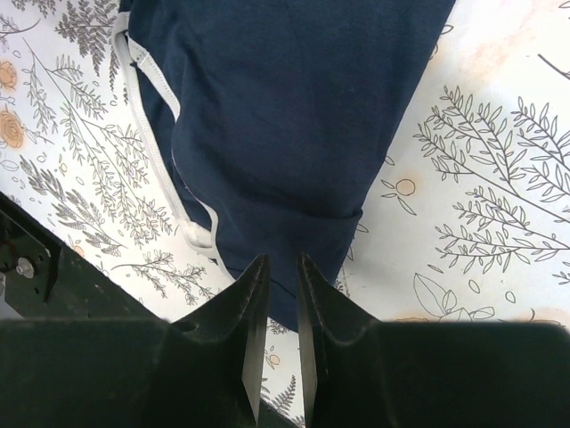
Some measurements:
range to the spot at [524, 96] (metres): 0.134
the spot at [115, 182] depth (metres): 0.234
the spot at [220, 158] z distance from camera (metres): 0.177
